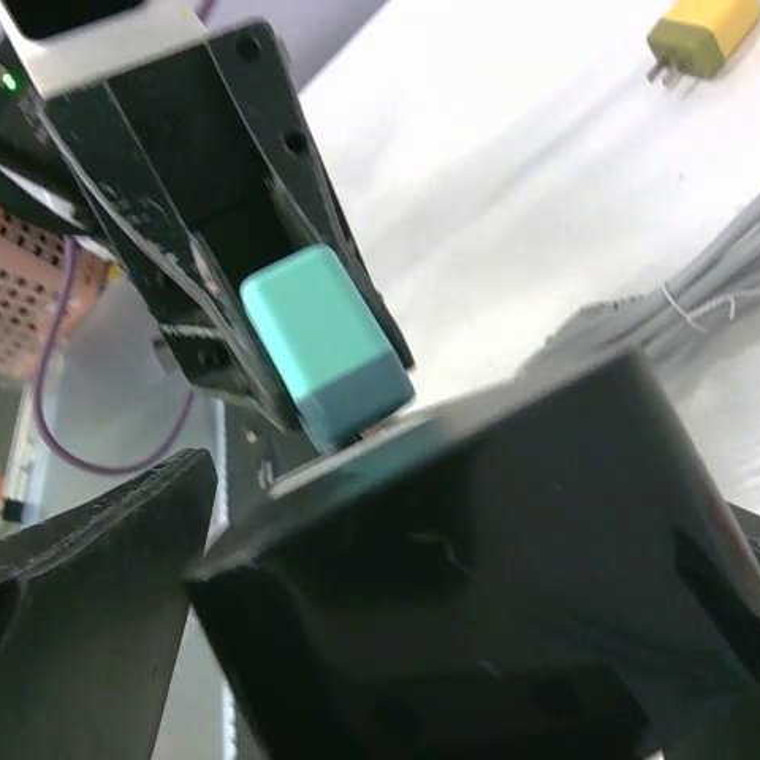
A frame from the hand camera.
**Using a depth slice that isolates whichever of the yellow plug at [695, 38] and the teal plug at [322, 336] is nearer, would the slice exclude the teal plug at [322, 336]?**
no

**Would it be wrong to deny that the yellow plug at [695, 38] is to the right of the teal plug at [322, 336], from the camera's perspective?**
yes

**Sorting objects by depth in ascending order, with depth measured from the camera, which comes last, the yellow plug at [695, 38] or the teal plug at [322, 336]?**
the yellow plug

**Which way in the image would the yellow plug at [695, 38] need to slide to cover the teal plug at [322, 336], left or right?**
left

